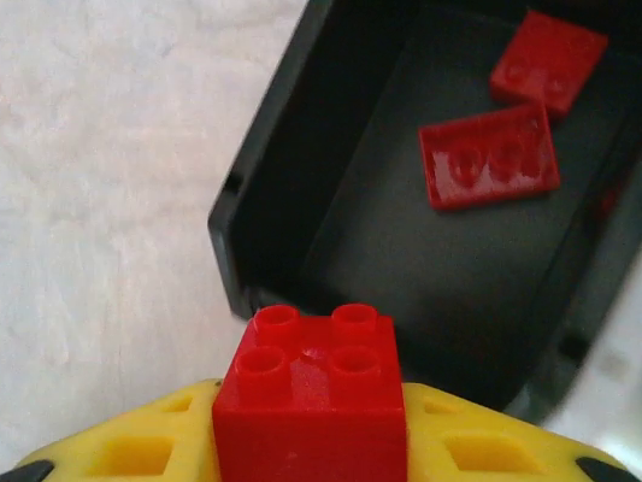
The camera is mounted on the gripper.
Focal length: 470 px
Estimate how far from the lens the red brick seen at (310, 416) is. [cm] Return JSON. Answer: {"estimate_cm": 6.9}
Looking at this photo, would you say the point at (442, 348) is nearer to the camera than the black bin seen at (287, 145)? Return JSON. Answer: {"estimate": false}
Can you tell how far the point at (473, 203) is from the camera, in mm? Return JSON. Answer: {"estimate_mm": 196}
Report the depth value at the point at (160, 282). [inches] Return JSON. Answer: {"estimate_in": 10.4}
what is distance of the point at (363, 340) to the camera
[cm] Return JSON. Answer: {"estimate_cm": 8.8}
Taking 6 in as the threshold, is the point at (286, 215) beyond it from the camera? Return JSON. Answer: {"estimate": true}
